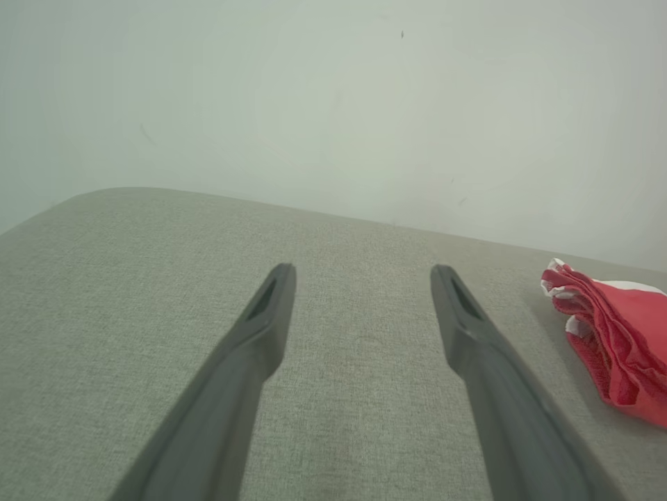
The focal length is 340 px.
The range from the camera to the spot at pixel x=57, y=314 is 0.25 metres.
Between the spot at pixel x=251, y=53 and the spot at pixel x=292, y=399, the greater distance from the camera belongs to the spot at pixel x=251, y=53.
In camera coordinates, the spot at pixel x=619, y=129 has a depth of 0.57 metres.
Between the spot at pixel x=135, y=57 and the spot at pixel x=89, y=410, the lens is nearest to the spot at pixel x=89, y=410.
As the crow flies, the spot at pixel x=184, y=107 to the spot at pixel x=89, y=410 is 0.52 metres.
